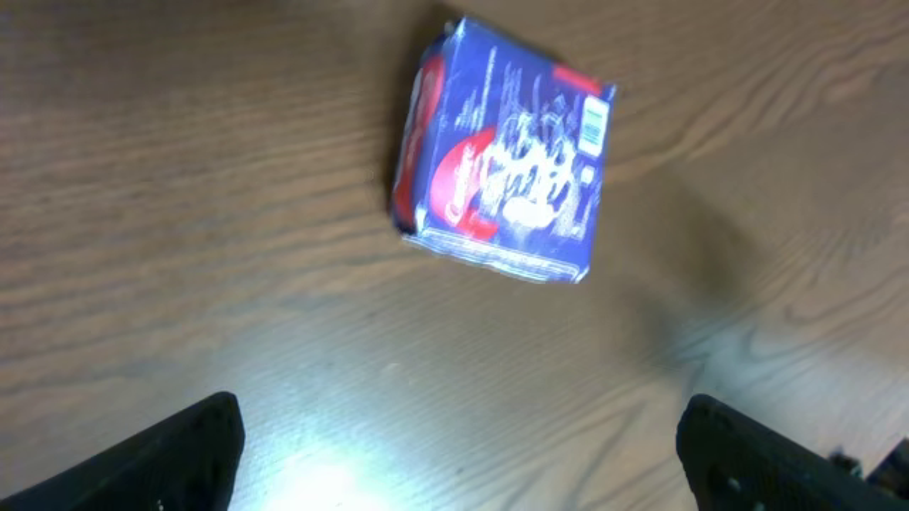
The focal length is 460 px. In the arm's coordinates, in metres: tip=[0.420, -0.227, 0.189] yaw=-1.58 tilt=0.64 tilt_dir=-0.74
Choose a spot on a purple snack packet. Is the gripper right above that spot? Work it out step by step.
Purple snack packet: pixel (503, 148)
Going straight down, the gripper lands at: (307, 314)
Offset right in the picture ≈ 0.093 m
Offset up in the picture ≈ 0.095 m
Picture right, in the arm's axes = (cos(yaw), sin(yaw)) = (cos(-1.58), sin(-1.58)) = (-0.009, -1.000)
Picture up, in the arm's axes = (-sin(yaw), cos(yaw)) = (1.000, -0.009)
Move = offset right * picture right + offset up * picture up = 0.093 * (-0.009, -1.000) + 0.095 * (1.000, -0.009) = (0.094, -0.094) m
Target = tip + move = (0.420, -0.227) + (0.094, -0.094) = (0.514, -0.321) m
Distance to move = sqrt(0.094^2 + (-0.094)^2) = 0.133 m
Lined up (within 0.02 m)? 0.133 >= 0.02, so no
